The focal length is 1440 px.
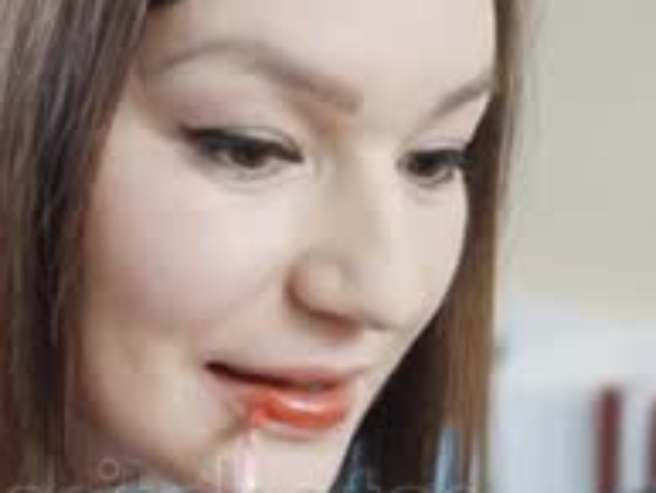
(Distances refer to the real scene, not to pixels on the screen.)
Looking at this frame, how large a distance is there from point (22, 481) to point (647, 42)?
2.25ft

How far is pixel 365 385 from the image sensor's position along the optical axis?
47 cm

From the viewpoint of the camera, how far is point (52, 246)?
17.1 inches

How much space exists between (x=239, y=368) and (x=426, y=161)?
9 cm

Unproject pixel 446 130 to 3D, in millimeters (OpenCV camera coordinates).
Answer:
(35, -35, 443)

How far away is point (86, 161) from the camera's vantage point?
0.42 meters

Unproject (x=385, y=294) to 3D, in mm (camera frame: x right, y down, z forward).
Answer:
(17, 14, 433)

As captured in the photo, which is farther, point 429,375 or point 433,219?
point 429,375

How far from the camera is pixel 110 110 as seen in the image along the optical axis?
0.41m

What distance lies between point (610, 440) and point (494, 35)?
0.49m

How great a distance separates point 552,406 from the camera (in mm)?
904

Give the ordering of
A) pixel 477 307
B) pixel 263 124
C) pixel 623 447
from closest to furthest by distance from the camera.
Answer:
pixel 263 124
pixel 477 307
pixel 623 447

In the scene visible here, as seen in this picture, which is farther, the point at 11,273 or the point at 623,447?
the point at 623,447

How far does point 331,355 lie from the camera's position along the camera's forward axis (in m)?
0.44

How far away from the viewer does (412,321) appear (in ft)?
1.50

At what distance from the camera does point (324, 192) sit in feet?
1.40

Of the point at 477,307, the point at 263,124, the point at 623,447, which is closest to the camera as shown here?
the point at 263,124

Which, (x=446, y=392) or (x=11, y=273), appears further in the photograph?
(x=446, y=392)

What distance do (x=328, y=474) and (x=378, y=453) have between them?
13 centimetres

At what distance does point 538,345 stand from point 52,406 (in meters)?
0.67

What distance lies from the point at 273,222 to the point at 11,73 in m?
0.09

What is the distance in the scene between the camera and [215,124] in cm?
41

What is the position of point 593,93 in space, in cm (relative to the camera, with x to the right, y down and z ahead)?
(19, -11, 107)
